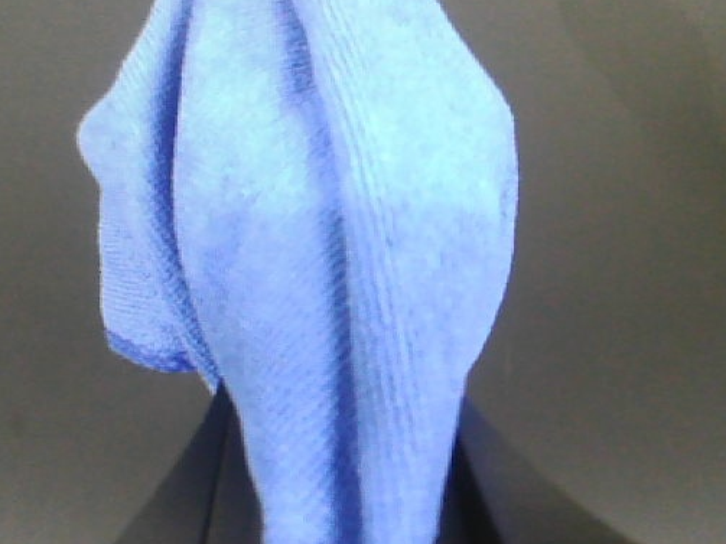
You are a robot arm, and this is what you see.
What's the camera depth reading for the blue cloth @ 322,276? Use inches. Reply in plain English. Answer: Seen from the camera, the blue cloth @ 322,276 lies at a depth of 3.7 inches.
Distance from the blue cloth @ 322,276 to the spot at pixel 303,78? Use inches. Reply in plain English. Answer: Going straight from the spot at pixel 303,78 to the blue cloth @ 322,276 covers 1.2 inches.
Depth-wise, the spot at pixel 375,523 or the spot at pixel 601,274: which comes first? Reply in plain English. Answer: Between the spot at pixel 601,274 and the spot at pixel 375,523, the nearer to the camera turns out to be the spot at pixel 375,523.
